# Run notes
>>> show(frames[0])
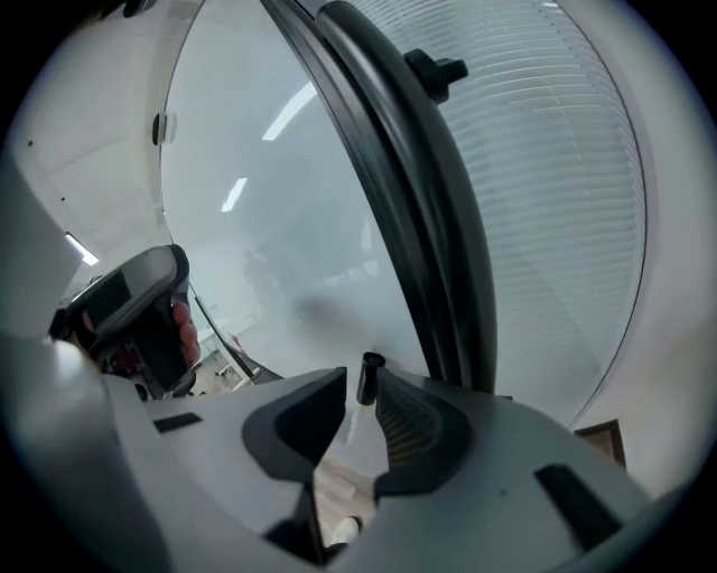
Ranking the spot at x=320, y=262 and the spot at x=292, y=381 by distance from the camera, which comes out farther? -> spot at x=320, y=262
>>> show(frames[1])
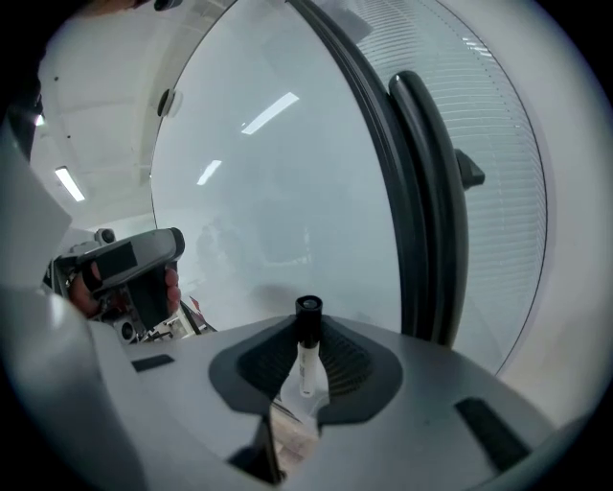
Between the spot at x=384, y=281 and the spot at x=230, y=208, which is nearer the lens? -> spot at x=384, y=281
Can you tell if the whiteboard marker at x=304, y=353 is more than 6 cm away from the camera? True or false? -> True
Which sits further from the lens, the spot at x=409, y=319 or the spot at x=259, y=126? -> spot at x=259, y=126
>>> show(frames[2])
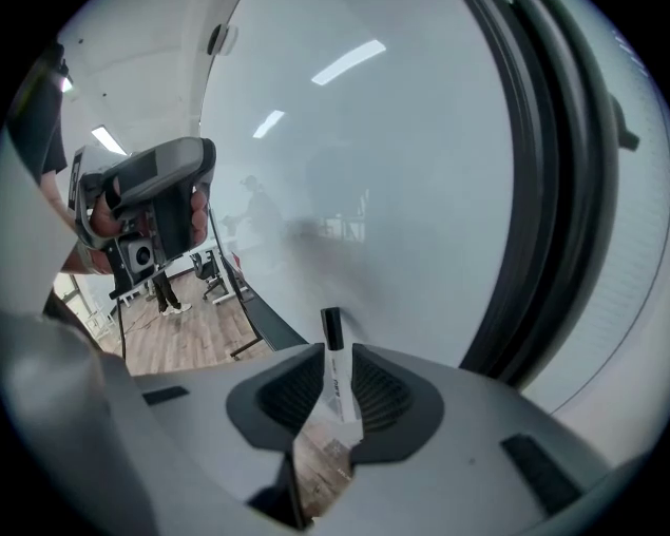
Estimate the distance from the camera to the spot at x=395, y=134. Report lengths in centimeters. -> 6.6
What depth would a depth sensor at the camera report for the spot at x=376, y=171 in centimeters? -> 8.3
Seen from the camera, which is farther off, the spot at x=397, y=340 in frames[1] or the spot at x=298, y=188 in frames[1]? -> spot at x=298, y=188 in frames[1]
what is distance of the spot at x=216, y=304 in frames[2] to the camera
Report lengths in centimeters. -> 208.4
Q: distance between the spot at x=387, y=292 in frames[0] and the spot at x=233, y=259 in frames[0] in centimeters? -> 21.9
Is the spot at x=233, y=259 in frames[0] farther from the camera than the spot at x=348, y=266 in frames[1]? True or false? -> True
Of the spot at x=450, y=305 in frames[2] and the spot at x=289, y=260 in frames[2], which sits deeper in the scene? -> spot at x=289, y=260 in frames[2]
